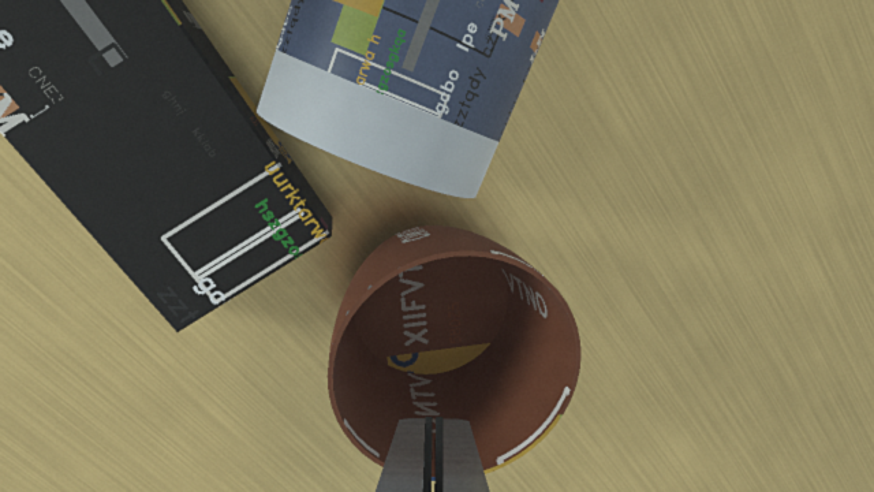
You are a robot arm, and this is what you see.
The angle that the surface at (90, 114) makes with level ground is 0°.
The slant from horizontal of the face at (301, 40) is 53°.
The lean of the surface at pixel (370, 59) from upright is 74°.
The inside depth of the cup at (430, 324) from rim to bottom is 4.5 cm.
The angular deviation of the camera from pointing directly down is 20°.
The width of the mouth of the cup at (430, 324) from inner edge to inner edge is 6.5 cm.
